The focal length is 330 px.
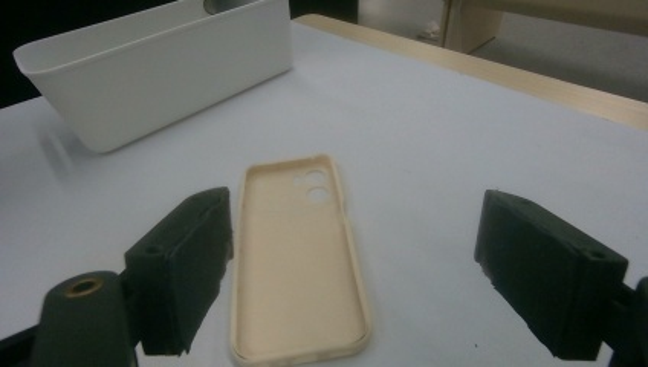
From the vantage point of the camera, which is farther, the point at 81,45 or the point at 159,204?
the point at 81,45

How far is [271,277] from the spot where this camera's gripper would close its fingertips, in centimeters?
13.1

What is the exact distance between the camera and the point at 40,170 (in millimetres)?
329

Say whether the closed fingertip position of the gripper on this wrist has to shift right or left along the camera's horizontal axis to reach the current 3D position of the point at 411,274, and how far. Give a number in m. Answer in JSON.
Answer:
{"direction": "right", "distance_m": 0.049}

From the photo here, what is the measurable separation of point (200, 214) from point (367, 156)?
238 millimetres

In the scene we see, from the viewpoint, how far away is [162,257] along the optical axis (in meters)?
0.063

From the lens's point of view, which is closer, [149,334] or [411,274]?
[149,334]

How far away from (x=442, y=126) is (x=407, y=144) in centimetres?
4.6

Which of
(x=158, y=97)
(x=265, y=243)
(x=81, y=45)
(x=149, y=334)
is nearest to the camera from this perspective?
(x=149, y=334)

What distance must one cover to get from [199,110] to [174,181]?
0.363 feet

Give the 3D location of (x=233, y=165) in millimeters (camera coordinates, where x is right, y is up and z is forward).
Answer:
(-85, 16, 311)

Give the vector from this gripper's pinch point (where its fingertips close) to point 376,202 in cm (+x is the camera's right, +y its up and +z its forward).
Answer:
(3.3, -0.9, 15.2)

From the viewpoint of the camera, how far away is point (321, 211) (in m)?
0.260

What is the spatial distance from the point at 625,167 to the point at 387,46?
36.4 centimetres

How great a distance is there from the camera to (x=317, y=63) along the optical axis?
1.483 ft

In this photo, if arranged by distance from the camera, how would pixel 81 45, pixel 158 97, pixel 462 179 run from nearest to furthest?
pixel 462 179, pixel 158 97, pixel 81 45

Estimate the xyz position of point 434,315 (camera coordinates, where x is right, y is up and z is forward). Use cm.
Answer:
(6.5, -7.8, 19.5)

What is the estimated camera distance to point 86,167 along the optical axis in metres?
0.328

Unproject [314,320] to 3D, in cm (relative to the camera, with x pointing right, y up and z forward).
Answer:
(-0.6, -8.2, 19.8)

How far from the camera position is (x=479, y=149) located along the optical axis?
300 millimetres

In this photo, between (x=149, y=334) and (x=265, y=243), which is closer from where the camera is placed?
(x=149, y=334)

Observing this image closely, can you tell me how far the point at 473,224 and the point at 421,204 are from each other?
0.130 ft

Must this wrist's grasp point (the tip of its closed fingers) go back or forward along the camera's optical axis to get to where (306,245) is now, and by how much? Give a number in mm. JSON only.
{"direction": "forward", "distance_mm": 126}

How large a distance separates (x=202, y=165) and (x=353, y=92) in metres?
0.191

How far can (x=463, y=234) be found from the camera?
234 millimetres

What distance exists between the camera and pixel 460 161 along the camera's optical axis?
0.290 metres

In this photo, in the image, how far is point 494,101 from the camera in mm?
353
